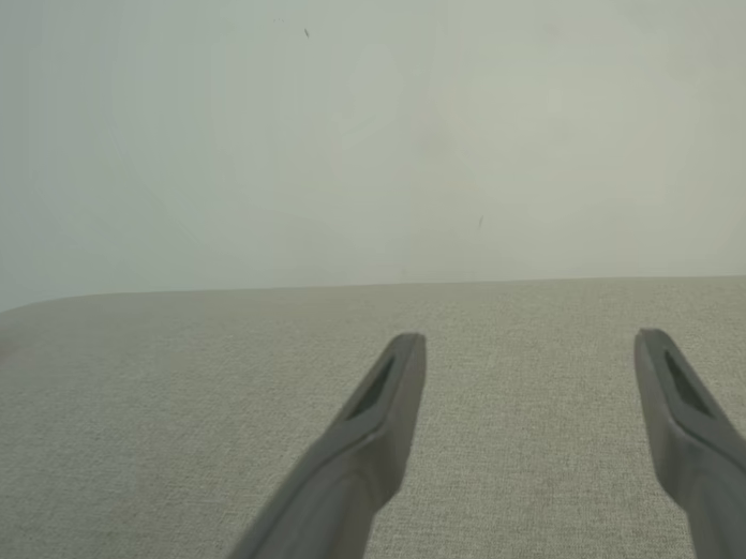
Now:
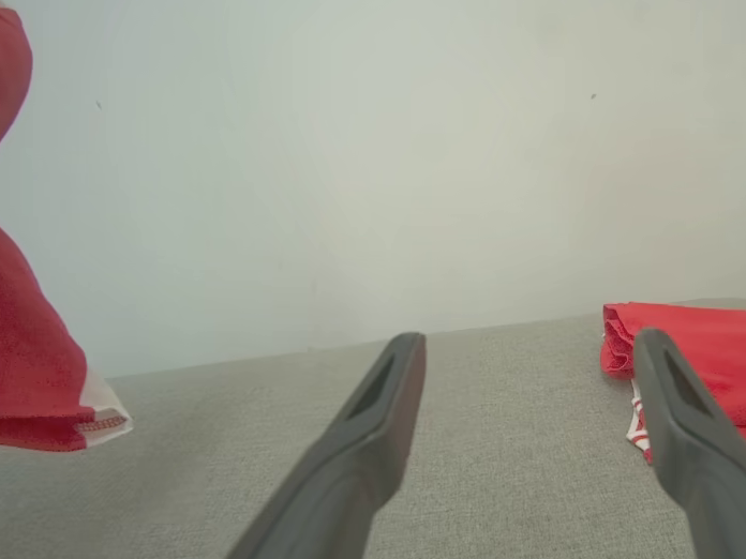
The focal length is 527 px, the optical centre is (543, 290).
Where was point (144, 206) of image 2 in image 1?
[340, 133]
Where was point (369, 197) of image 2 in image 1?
[545, 138]
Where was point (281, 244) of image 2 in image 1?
[457, 179]
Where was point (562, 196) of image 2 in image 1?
[744, 149]
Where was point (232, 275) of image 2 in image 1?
[410, 205]
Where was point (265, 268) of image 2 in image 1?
[440, 201]
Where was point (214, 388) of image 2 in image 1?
[413, 302]
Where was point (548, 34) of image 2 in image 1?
out of view
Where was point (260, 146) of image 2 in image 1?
[450, 80]
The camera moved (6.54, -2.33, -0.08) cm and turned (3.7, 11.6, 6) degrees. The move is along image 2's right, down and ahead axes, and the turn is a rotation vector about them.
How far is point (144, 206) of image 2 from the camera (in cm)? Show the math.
Match in image 1: (340, 133)
Lens distortion: too large to triangulate
Depth: about 59.9 cm
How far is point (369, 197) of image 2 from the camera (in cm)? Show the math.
Match in image 1: (545, 138)
Lens distortion: small
Without the rotation = (545, 138) rotated by (-3.7, -11.6, -6) degrees = (424, 178)
Disparity in x = 424 - 369 = 55 px
Pixels from centre = 424 - 543 = -119 px
Depth = (focal length * move right - pixels from centre * move ahead) / disparity = (527 * 6.54 - (-119) * (-0.08)) / 55 = (3446.58 - 9.52) / 55 = 3437.06 / 55 = 62.5 cm
